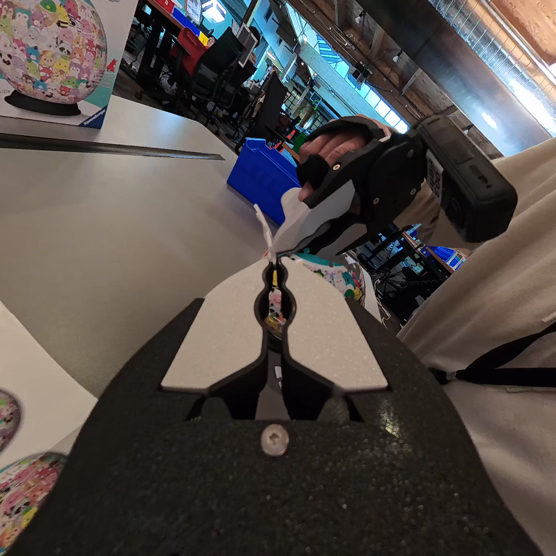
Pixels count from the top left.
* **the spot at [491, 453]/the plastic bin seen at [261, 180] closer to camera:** The spot at [491, 453].
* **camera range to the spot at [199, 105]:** 3366 mm.
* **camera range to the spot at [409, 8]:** 2980 mm.
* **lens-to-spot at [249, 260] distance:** 371 mm.
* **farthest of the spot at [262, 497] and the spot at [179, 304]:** The spot at [179, 304].
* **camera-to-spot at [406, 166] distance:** 195 mm.
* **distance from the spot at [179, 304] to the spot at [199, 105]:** 4152 mm.
